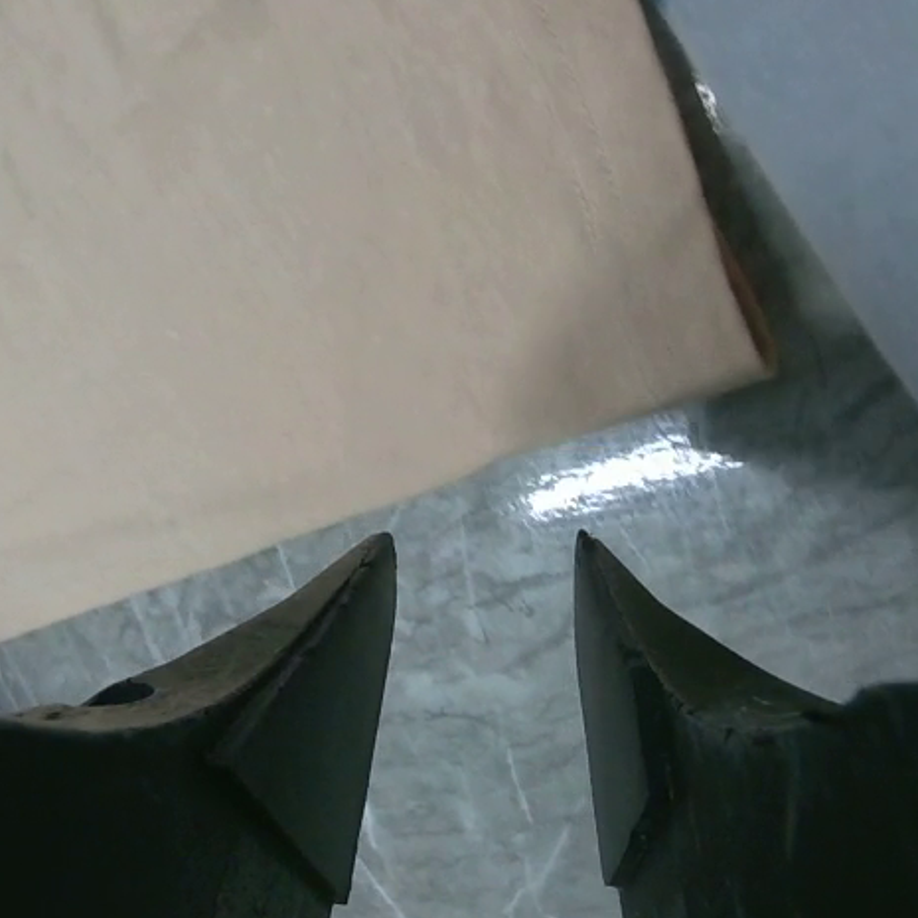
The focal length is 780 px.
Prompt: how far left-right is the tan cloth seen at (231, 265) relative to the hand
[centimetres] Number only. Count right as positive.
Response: -7.2

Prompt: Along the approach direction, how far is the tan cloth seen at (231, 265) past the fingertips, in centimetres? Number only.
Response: 9.5

